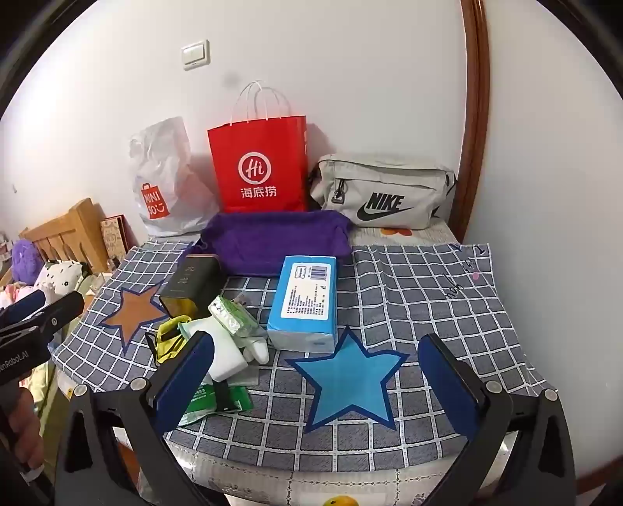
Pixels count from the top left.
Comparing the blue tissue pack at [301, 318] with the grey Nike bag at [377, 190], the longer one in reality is the grey Nike bag.
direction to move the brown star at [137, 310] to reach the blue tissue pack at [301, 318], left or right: right
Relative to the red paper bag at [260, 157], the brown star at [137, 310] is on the left in the image.
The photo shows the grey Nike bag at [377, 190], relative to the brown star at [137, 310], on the right.
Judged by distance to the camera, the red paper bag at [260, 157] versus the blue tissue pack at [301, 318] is farther.
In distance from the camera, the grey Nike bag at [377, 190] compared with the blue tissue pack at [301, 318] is farther.
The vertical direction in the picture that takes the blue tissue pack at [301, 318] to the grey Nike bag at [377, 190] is up.
